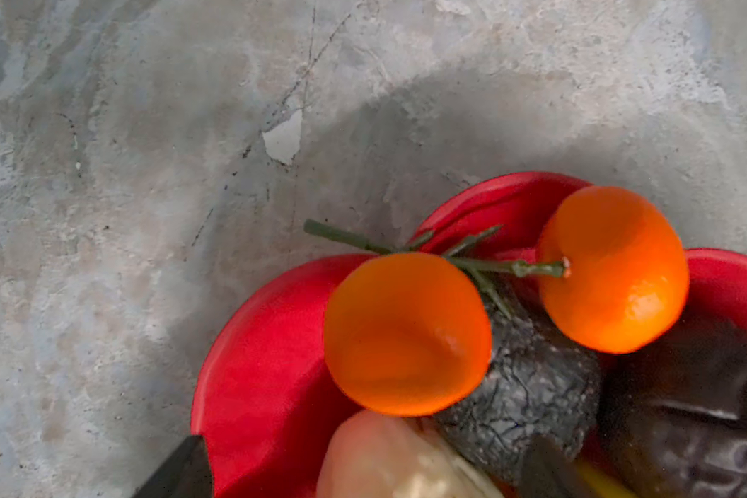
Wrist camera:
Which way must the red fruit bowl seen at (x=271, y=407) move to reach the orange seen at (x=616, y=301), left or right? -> Right.
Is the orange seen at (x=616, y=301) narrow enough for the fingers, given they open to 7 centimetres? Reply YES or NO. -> YES.
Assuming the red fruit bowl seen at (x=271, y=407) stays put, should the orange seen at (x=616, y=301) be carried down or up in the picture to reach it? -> Down.
